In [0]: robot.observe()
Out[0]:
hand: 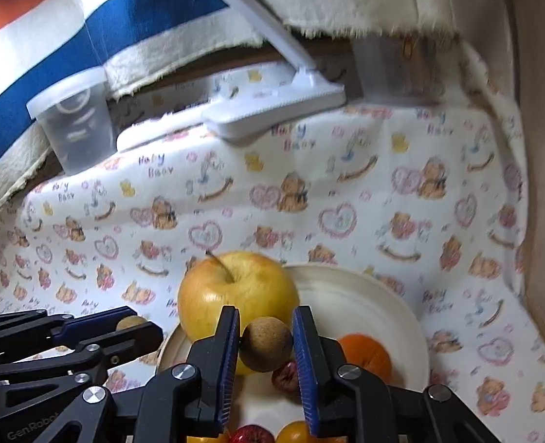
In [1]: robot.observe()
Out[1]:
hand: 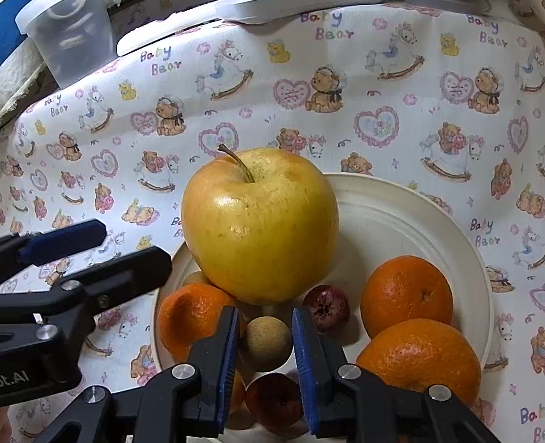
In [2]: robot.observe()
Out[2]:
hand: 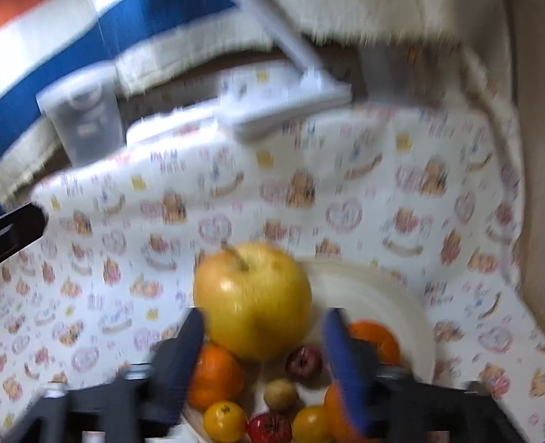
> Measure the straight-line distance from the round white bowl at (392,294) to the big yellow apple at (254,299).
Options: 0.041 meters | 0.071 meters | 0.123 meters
0.123 meters
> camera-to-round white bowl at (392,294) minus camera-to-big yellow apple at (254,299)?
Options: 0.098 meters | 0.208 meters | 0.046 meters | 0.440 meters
0.046 meters
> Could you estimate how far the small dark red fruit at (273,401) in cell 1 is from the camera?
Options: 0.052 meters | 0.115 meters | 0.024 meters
0.115 meters
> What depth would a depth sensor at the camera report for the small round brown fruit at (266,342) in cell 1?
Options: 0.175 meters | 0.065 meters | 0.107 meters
0.107 meters
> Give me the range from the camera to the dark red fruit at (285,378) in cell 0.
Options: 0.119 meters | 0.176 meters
0.176 meters
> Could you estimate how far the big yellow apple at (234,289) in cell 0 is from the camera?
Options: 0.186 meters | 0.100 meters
0.186 meters
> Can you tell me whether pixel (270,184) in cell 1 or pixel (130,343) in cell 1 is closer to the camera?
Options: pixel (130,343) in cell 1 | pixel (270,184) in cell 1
pixel (270,184) in cell 1
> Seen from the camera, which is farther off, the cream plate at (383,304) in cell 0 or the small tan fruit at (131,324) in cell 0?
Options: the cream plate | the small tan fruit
the cream plate
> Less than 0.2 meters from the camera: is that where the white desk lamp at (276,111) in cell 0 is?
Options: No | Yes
No
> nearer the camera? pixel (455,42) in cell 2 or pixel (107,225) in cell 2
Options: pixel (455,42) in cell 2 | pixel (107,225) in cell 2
pixel (455,42) in cell 2
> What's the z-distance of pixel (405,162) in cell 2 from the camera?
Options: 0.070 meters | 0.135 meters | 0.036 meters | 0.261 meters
0.261 meters
